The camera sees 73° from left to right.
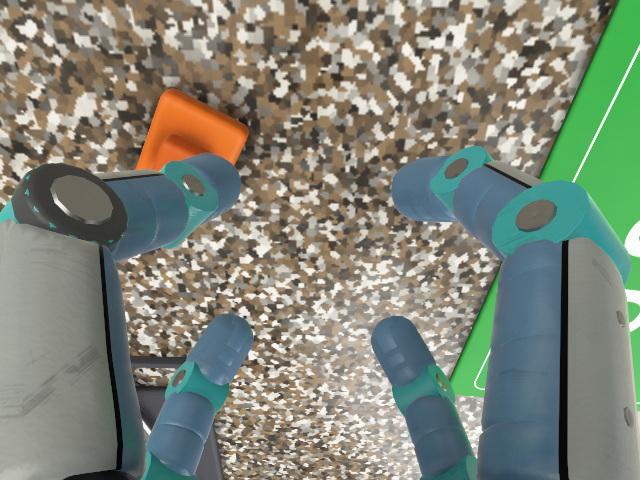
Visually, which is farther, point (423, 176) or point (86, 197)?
point (423, 176)

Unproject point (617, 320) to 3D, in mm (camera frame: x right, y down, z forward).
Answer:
(37, 10, 53)

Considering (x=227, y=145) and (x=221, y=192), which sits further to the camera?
(x=227, y=145)

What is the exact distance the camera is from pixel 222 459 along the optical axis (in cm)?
35.3

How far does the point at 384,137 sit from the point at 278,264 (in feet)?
0.303

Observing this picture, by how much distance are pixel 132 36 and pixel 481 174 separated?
0.165 metres

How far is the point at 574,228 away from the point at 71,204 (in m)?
0.069

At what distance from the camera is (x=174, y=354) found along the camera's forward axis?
286 mm

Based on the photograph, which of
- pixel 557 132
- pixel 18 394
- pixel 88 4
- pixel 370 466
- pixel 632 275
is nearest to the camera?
pixel 18 394

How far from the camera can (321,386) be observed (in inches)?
11.94

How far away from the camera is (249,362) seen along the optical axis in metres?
0.290

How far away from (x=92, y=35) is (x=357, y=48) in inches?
4.40

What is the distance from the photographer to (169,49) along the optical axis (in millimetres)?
184

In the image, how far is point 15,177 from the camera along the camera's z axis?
217 mm

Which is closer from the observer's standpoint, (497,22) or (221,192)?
(221,192)

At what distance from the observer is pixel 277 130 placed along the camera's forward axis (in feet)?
0.668

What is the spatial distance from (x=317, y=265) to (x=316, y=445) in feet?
0.580

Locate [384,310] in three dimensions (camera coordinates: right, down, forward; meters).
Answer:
(0.040, 0.043, 0.264)

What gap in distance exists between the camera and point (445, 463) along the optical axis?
0.109 m

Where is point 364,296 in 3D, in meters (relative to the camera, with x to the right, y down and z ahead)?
(0.027, 0.034, 0.259)

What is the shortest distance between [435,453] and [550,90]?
0.164 meters

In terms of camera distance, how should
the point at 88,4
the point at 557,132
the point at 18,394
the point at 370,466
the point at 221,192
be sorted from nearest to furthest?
the point at 18,394, the point at 221,192, the point at 88,4, the point at 557,132, the point at 370,466

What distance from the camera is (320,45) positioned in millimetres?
183
